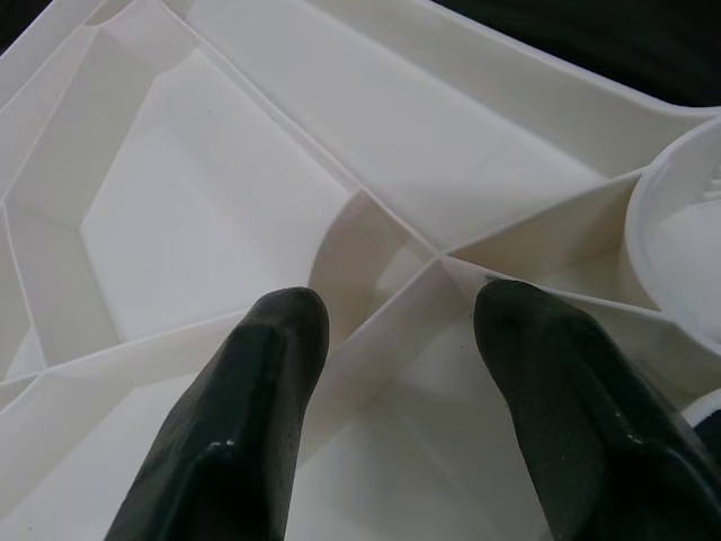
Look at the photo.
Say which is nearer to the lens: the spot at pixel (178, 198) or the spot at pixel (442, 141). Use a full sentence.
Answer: The nearer to the camera, of the spot at pixel (178, 198) and the spot at pixel (442, 141), is the spot at pixel (442, 141).
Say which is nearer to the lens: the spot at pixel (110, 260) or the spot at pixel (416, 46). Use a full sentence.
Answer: The nearer to the camera, of the spot at pixel (110, 260) and the spot at pixel (416, 46), is the spot at pixel (416, 46).
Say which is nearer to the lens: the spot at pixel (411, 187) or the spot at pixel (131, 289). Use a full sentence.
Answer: The nearer to the camera, of the spot at pixel (411, 187) and the spot at pixel (131, 289), is the spot at pixel (411, 187).
